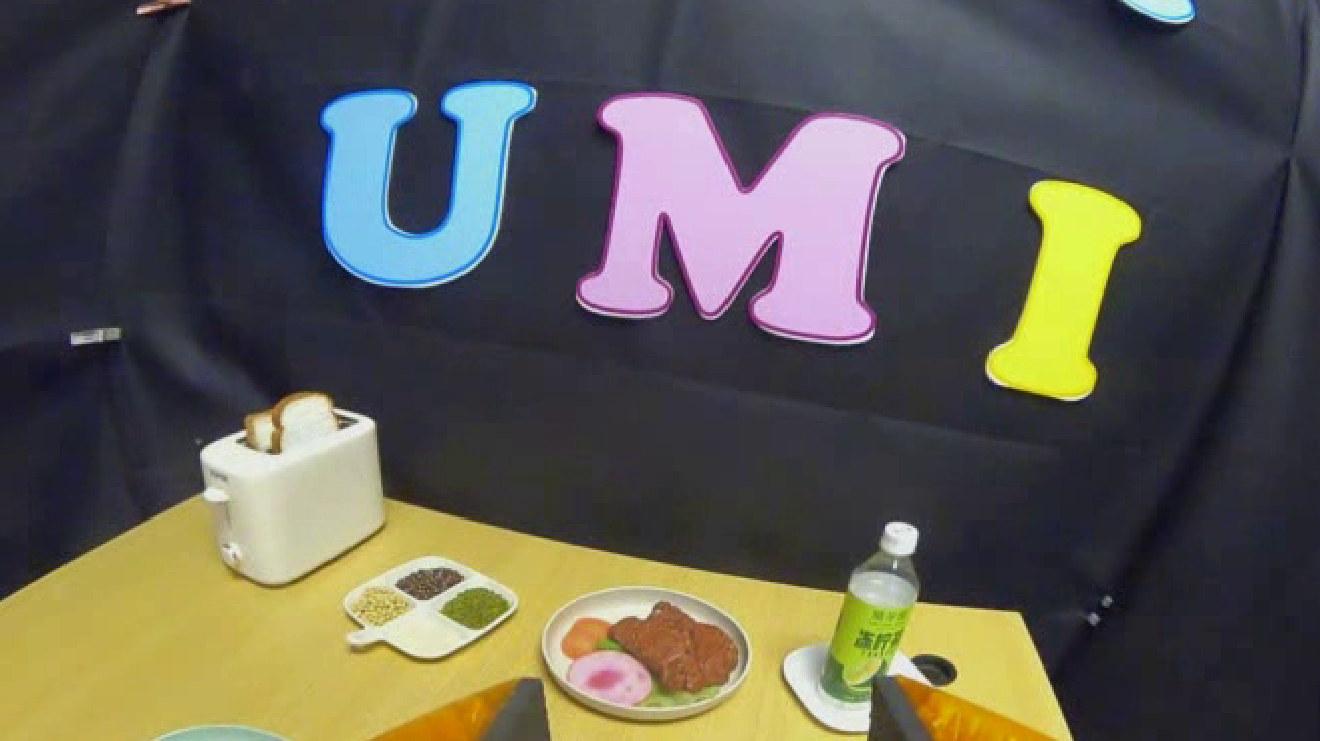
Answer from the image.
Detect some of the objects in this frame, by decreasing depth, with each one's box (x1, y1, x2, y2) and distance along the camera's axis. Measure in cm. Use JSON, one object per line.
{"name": "blue letter", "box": [322, 81, 536, 288], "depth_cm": 77.6}
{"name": "pink letter", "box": [576, 93, 905, 346], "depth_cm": 72.5}
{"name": "bread slice", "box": [274, 391, 339, 451], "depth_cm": 67.0}
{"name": "white toaster", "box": [200, 411, 385, 586], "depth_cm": 59.5}
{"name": "brown meat", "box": [611, 602, 738, 693], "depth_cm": 58.7}
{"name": "white divided dish", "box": [341, 556, 518, 660], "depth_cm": 58.3}
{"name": "green labelled bottle", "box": [820, 522, 919, 703], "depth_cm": 51.6}

